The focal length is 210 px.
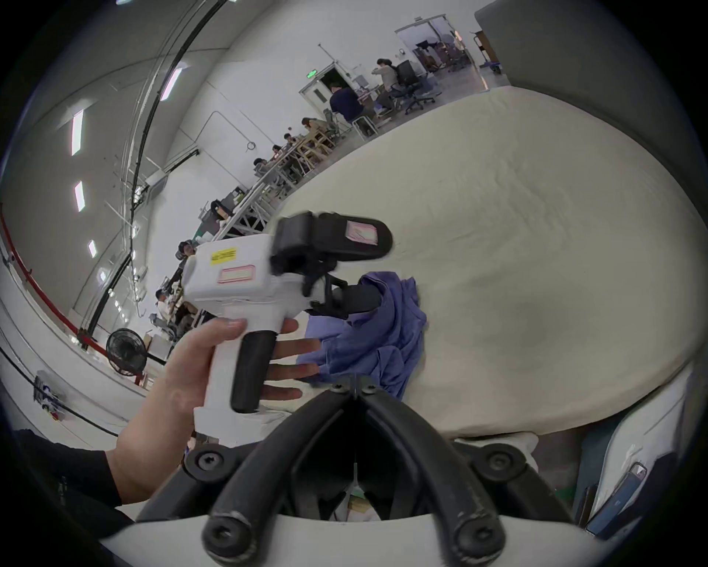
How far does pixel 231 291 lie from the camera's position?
0.16m

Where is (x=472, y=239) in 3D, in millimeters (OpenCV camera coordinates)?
(218, -83, 343)

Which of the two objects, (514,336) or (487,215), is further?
(487,215)

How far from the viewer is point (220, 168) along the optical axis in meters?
6.91

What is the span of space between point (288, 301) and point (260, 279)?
0.122ft

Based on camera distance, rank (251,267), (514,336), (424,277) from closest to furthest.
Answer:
(251,267)
(514,336)
(424,277)

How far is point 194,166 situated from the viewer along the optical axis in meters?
6.70

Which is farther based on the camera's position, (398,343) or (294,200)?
(294,200)

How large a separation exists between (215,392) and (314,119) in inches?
247.55

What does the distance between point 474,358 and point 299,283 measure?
242 millimetres

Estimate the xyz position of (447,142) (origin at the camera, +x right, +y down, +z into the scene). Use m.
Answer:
(0.333, -0.505, 0.593)

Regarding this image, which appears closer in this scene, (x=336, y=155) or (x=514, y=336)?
(x=514, y=336)

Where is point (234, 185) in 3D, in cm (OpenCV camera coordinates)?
(-528.2, -434.1, 765.5)

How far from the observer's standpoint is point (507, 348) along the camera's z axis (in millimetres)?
218

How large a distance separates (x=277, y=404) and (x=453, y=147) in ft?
2.95

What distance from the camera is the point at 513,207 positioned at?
0.31 meters

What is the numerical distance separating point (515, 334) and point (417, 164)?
2.028 feet

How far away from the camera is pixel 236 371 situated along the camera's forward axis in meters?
0.15

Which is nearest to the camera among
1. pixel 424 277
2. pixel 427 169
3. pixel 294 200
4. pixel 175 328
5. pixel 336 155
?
pixel 424 277

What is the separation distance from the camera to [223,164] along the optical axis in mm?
6768

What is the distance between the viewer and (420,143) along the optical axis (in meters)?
0.71

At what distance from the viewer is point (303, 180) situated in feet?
14.91

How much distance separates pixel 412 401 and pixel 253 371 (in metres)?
0.22
